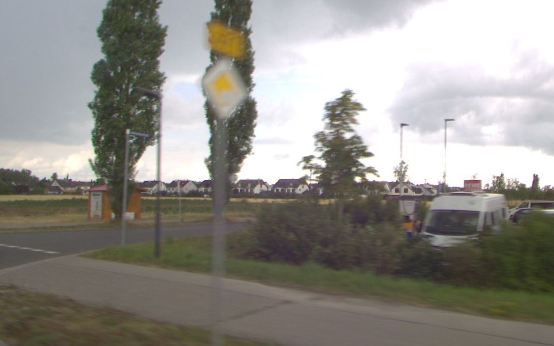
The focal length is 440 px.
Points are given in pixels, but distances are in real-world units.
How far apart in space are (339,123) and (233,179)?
17.8 meters

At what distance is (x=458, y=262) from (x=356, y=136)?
5433 mm

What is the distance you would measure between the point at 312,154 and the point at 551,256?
7.70 metres

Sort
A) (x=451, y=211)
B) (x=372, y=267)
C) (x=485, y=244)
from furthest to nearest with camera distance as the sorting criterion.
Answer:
1. (x=451, y=211)
2. (x=372, y=267)
3. (x=485, y=244)

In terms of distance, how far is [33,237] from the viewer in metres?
17.8

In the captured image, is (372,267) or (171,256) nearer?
(171,256)

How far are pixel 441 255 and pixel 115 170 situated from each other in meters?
19.1

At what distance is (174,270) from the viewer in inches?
394

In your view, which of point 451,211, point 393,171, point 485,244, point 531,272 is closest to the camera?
point 531,272

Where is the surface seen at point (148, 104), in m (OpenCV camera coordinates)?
(-6.87, -3.57, 25.25)

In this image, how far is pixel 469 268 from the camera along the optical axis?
9397 millimetres

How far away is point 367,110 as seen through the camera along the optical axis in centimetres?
1390

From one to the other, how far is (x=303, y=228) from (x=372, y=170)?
3685 mm

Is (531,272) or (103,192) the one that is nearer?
(531,272)

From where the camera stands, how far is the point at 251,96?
4.37 metres

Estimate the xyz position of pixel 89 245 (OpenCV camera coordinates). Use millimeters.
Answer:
(-6276, 2356, 15888)

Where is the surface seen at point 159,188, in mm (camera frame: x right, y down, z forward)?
(-2852, 366, 11399)

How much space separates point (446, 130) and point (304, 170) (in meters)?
23.7

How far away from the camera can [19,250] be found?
1385cm

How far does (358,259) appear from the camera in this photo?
12358 millimetres

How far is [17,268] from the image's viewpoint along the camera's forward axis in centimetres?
1033

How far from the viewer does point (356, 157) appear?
13.6 m
